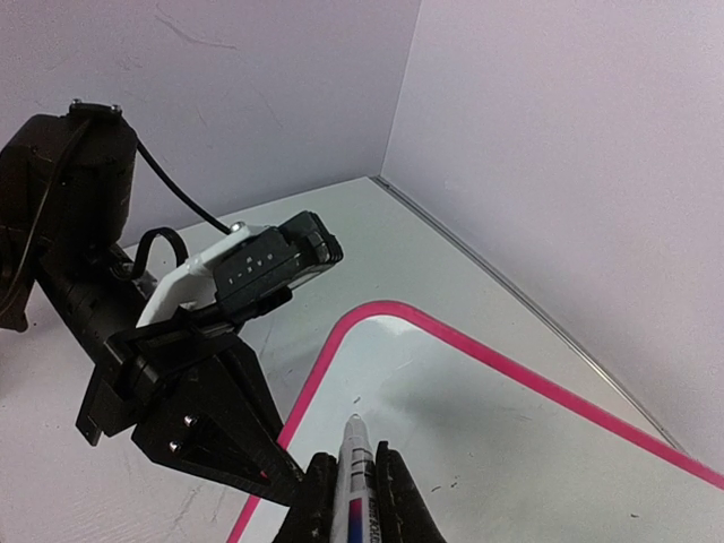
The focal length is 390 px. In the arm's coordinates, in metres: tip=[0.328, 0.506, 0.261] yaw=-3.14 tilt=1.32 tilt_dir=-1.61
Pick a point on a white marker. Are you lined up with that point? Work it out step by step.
White marker: at (355, 458)
Spot straight below the gripper: (362, 467)
Gap right in the image ≈ -0.003 m
Gap up in the image ≈ -0.001 m
Image right, in the arm's axes = (cos(yaw), sin(yaw)) = (cos(-3.14), sin(-3.14)) = (-1.000, -0.002)
Image up, in the arm's axes = (-sin(yaw), cos(yaw)) = (0.002, -1.000)
Move = gap right · image right + gap up · image up = -0.003 · (-1.000, -0.002) + (-0.001) · (0.002, -1.000) = (0.003, 0.001) m
Target = tip + move = (0.328, 0.506) + (0.003, 0.001) = (0.331, 0.507) m
Distance to move = √(0.003² + 0.001²) = 0.003 m
Lined up (within 0.02 m)? 0.003 < 0.02, so yes
